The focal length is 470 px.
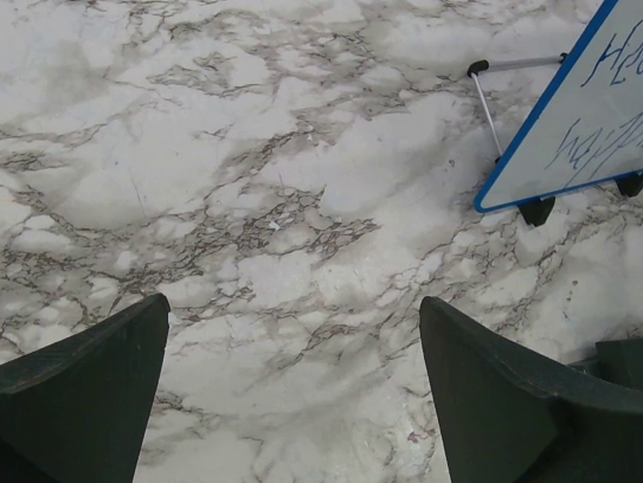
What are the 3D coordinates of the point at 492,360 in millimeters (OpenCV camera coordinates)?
(34, 24, 92)

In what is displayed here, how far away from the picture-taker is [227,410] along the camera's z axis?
1.047ft

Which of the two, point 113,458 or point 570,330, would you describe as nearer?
point 113,458

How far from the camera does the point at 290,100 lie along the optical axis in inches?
15.76

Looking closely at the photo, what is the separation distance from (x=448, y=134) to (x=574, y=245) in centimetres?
16.9

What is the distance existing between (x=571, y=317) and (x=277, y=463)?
0.988ft

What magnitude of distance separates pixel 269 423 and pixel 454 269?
203mm

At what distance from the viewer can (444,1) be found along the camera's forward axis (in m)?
0.492

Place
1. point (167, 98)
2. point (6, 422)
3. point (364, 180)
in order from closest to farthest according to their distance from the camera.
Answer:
point (6, 422) → point (167, 98) → point (364, 180)

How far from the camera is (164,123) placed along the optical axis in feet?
1.178

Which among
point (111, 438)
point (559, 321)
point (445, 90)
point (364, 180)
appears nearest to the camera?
point (111, 438)

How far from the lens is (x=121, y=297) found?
317 mm

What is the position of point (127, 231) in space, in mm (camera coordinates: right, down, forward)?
(-139, -7, 329)

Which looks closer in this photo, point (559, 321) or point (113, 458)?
point (113, 458)

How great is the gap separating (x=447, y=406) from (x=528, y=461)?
0.046 metres

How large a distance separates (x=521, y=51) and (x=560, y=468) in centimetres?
53.7

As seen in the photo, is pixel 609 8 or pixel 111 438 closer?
pixel 111 438

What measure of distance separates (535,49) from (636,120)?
174 millimetres

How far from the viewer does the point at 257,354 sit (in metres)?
0.336

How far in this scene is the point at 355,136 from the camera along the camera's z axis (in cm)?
41.2

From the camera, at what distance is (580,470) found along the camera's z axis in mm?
61

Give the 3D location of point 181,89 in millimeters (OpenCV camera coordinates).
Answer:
(-112, -122, 371)

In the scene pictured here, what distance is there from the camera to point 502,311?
412 mm
